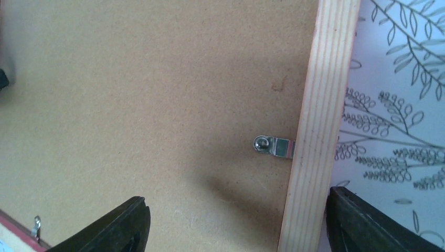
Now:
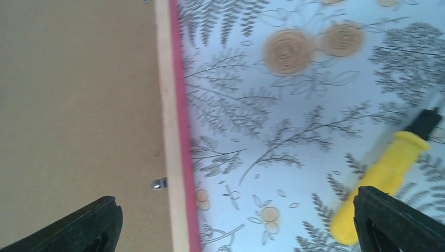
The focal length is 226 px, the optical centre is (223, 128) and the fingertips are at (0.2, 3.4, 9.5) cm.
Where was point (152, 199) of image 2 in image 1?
[251, 167]
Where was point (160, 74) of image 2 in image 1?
out of view
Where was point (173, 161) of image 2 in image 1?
[316, 114]
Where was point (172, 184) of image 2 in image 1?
[304, 160]
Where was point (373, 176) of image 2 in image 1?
out of view
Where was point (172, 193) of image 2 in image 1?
[300, 178]
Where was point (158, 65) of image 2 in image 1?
out of view
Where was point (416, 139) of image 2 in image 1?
out of view
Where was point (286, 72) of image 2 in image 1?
out of view
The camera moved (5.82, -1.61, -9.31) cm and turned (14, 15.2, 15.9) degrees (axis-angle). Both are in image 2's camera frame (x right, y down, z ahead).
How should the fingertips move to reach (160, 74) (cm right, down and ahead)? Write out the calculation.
In image 1: out of view, so can't triangulate
Depth ≈ 19.5 cm
Right of the camera = (x − centre x) × depth / focal length = (160 − 223) × 19.5 / 226 = -5.4 cm
Down from the camera = (y − centre y) × depth / focal length = (74 − 128) × 19.5 / 226 = -4.7 cm
From the fingertips = (right, down, depth) − fingertips = (-5.4, -4.7, 19.5) − (0.2, 3.4, 9.5) = (-5.6, -8.1, 10.0) cm
Between the fingers? no
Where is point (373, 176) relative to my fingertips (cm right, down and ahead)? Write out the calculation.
In image 1: out of view, so can't triangulate
Depth ≈ 14.4 cm
Right of the camera = (x − centre x) × depth / focal length = (373 − 223) × 14.4 / 226 = 9.6 cm
Down from the camera = (y − centre y) × depth / focal length = (176 − 128) × 14.4 / 226 = 3.1 cm
From the fingertips = (right, down, depth) − fingertips = (9.6, 3.1, 14.4) − (0.2, 3.4, 9.5) = (9.4, -0.3, 4.9) cm
Between the fingers? no
